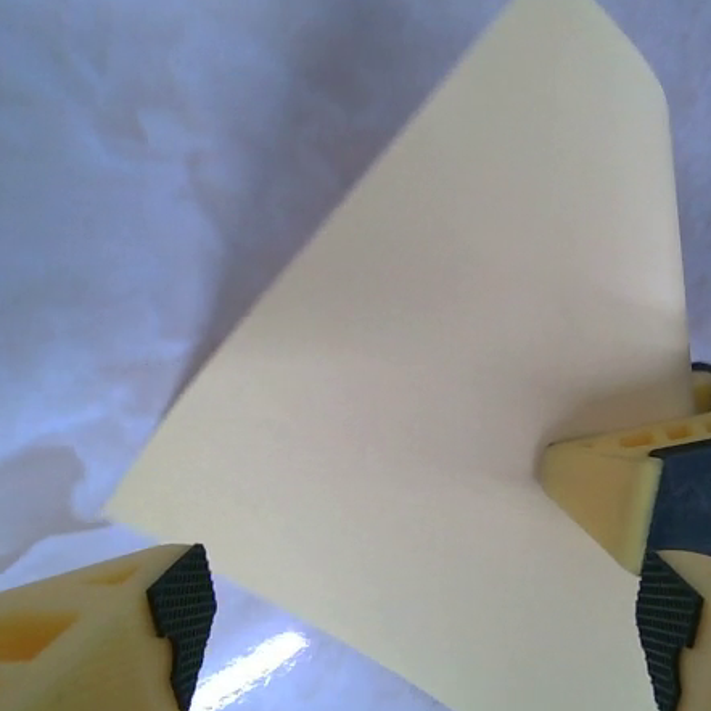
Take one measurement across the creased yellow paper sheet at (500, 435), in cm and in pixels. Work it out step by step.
True size ≈ 18.7 cm
Edges: (359, 648), (671, 179)
Size in the image = √((671 − 359)² + (648 − 179)²) = 563 px
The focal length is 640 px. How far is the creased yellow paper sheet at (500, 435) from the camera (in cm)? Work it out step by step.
Distance from the camera = focal length × true size ÷ size in the image = 640 × 18.7 ÷ 563 = 21.3 cm
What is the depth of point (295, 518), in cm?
20.5
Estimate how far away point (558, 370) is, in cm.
20.1
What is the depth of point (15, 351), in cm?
15.9
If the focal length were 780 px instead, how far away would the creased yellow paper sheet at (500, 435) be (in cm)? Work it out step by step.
Distance from the camera = focal length × true size ÷ size in the image = 780 × 18.7 ÷ 563 = 25.9 cm
